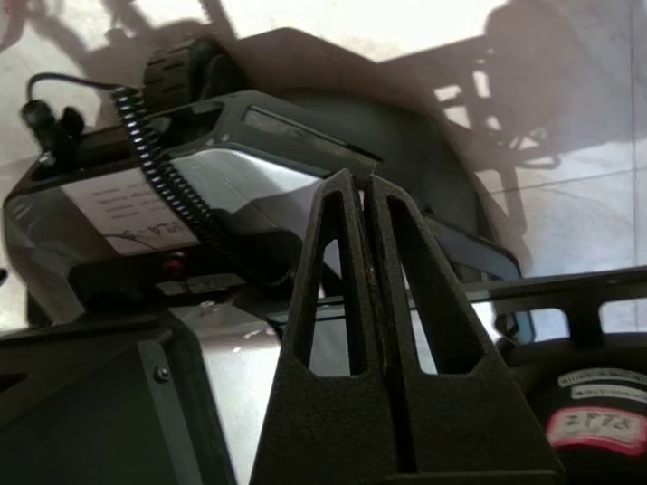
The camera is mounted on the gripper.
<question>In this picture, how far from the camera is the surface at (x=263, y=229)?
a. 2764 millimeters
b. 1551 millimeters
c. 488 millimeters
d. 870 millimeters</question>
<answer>c</answer>
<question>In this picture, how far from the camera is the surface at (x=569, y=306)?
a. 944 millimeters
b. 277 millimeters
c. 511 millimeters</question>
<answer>b</answer>
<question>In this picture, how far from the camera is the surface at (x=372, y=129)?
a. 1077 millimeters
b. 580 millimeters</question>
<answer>b</answer>
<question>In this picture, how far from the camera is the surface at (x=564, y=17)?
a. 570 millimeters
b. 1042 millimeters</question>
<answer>a</answer>
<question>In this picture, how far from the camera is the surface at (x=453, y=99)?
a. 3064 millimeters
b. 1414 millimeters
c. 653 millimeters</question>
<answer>c</answer>
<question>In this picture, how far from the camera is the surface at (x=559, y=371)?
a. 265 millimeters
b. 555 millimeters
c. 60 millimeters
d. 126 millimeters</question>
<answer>a</answer>
